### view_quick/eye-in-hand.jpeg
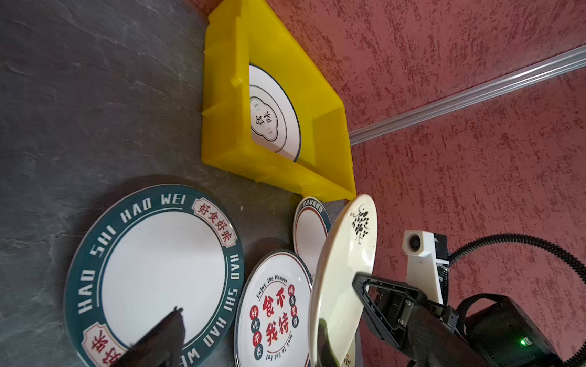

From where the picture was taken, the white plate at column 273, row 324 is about 36.4 cm away.
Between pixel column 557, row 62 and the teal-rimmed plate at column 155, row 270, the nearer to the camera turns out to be the teal-rimmed plate at column 155, row 270.
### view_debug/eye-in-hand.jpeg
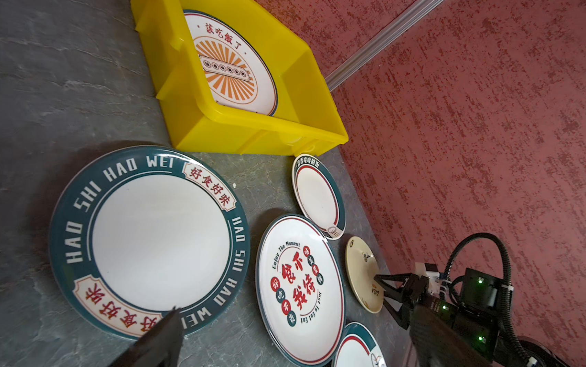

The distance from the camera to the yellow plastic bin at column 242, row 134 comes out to 31.1 cm.
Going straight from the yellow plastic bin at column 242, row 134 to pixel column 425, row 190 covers 58.6 cm.
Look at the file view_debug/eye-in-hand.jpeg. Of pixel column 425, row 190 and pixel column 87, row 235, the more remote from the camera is pixel column 425, row 190.
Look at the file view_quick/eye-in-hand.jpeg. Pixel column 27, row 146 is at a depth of 18.8 cm.
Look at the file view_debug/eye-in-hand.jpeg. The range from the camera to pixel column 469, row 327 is 36.2 cm.
